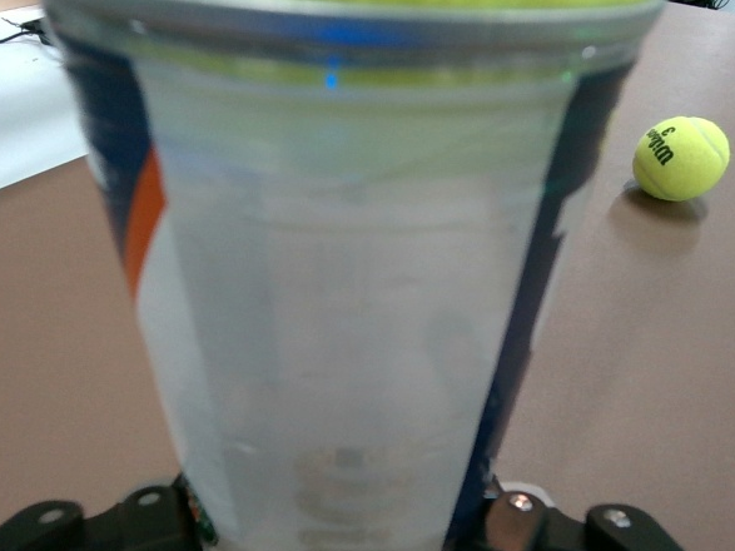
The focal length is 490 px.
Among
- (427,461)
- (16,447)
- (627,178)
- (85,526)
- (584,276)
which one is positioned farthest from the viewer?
(627,178)

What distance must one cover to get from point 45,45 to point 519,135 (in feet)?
2.64

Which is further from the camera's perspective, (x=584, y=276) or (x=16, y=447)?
(x=584, y=276)

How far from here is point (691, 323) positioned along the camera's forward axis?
304 millimetres

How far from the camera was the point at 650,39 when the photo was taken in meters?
0.75

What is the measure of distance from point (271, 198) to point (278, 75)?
1.4cm

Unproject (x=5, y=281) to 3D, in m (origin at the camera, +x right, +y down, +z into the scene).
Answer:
(-0.240, 0.004, 0.322)

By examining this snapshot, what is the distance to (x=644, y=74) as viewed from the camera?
25.01 inches

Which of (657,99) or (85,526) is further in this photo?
(657,99)

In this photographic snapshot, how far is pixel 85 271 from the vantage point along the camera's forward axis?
0.33 meters

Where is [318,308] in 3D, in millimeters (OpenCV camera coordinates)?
(-7, 5, 67)

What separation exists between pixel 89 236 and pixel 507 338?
35.7 centimetres

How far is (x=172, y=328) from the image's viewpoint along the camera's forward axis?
77 millimetres

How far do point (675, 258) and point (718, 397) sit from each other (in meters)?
0.12

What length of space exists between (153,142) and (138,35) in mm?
12

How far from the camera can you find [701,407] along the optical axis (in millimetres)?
257

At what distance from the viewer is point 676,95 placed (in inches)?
23.05

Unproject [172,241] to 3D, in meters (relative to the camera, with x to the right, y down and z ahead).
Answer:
(-0.027, -0.005, 0.067)

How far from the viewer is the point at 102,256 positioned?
34.2cm

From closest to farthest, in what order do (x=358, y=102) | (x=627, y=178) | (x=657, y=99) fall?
(x=358, y=102) < (x=627, y=178) < (x=657, y=99)

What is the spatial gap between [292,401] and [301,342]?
0.01 m

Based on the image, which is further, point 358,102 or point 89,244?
point 89,244

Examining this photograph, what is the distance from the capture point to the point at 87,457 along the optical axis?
232 mm
